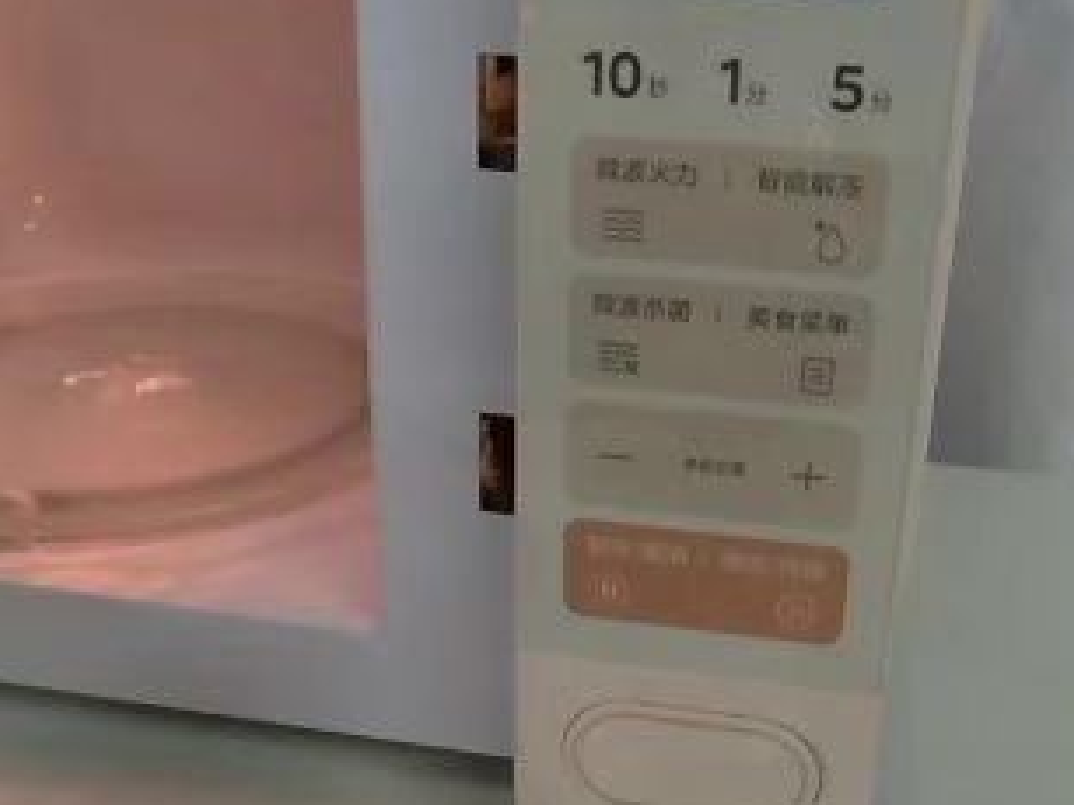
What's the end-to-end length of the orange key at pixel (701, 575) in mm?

Probably 59mm.

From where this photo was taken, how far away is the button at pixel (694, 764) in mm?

I'd say 304mm.

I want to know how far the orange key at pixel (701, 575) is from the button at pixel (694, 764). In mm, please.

Close to 48mm.

